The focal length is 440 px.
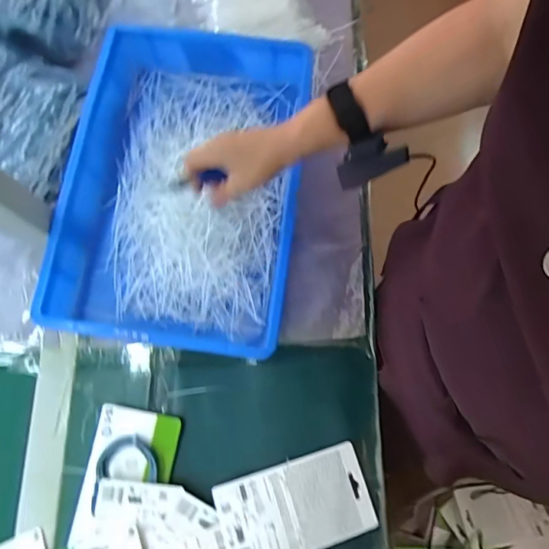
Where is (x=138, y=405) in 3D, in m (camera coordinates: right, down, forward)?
(-0.177, 0.170, 0.570)

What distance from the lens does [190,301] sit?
0.575 m

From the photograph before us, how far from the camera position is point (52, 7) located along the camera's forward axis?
618 mm

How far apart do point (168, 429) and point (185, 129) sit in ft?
1.359

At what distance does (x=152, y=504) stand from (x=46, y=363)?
0.755 ft

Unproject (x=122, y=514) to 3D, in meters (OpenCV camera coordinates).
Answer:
(-0.179, 0.283, 0.516)

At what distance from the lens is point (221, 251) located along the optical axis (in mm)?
561

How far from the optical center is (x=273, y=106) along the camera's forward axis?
0.656m

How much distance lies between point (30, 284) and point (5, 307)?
0.144 feet

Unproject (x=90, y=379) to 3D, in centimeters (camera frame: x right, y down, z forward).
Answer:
(-23.8, 13.7, 56.8)

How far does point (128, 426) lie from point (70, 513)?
124 millimetres

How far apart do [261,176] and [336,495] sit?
39.0 centimetres

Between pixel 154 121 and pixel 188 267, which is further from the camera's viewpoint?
pixel 154 121

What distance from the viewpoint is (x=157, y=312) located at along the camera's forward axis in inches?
22.73

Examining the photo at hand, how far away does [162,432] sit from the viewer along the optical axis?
21.55 inches

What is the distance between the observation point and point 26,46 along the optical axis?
0.626m

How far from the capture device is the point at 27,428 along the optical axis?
0.573m

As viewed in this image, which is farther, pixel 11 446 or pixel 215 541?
pixel 11 446

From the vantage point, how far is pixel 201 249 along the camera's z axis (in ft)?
1.843

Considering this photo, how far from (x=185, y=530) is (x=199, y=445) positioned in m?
0.094
